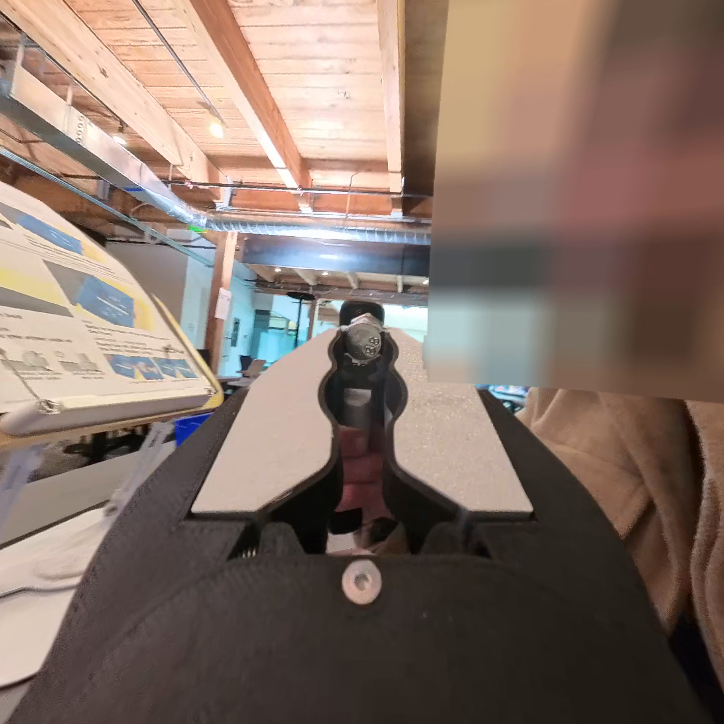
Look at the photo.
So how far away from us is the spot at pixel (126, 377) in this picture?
33.9 cm
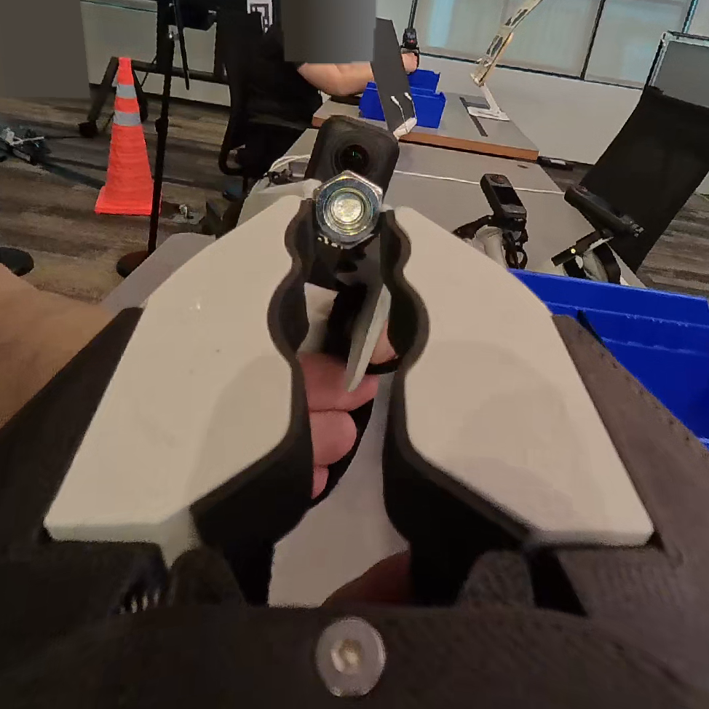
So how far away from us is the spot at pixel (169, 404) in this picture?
8.1 cm
